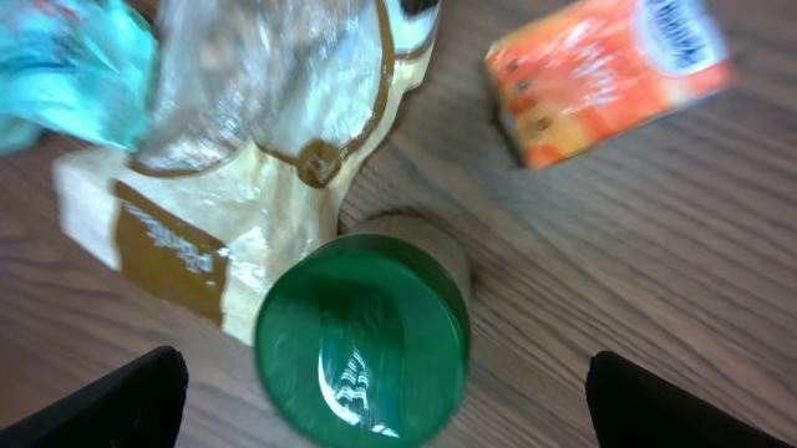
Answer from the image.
Distance and direction, both horizontal and vertical, from the gripper's aim to the orange box at (604,81)? I need it in cm. Leave out the unit. Positive means right and down.
Answer:
[7.6, -5.7]
Give me the range from the camera to the jar at (361,336). I need it in cm. Leave out the unit.
Answer:
10.6
find the forward offset of the orange box at (604,81) from the fingertips along the tool axis
I need it in cm. Leave out the unit.
Answer:
8.3
How much left-right adjustment before the fingers are lined up with the jar at (361,336)? I need it in cm. Leave out the unit. Count right as positive.
Answer:
-0.9
